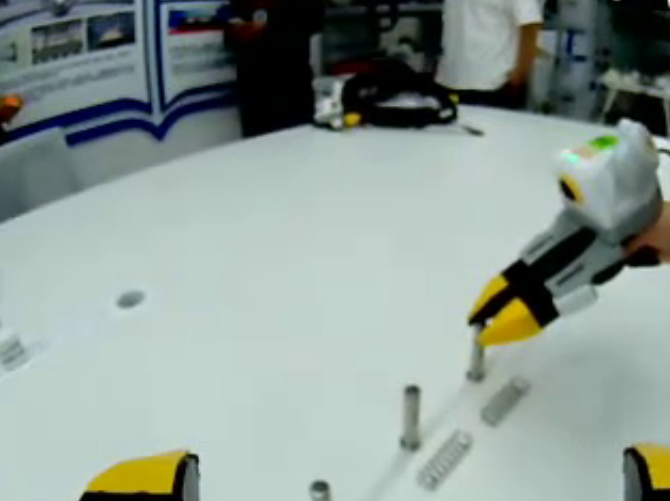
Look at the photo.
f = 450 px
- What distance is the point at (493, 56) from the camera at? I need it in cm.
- 161.7 cm
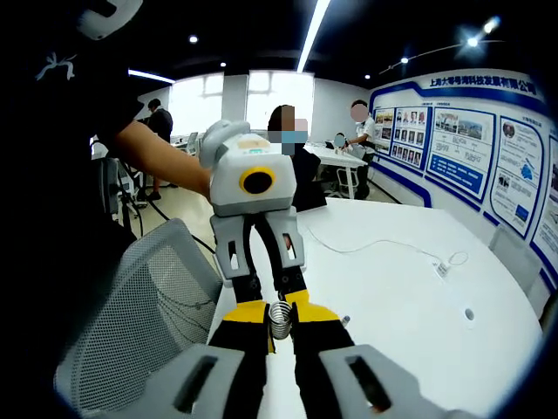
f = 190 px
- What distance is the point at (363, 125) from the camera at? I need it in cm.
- 240.0 cm
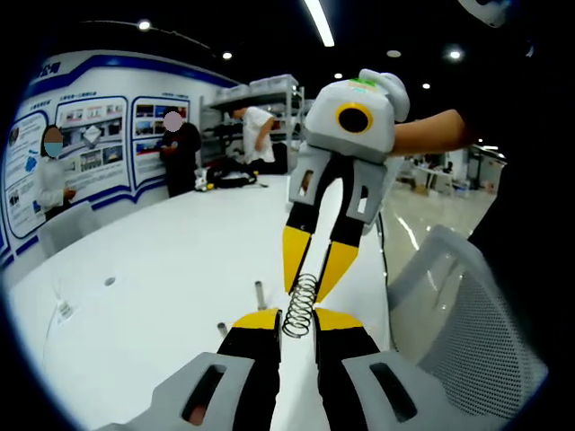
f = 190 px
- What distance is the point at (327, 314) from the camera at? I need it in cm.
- 9.4 cm
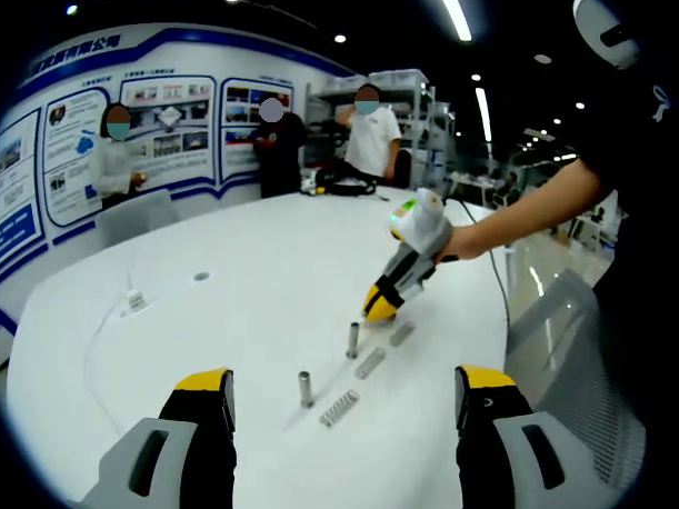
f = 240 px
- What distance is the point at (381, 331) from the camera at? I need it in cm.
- 35.3 cm
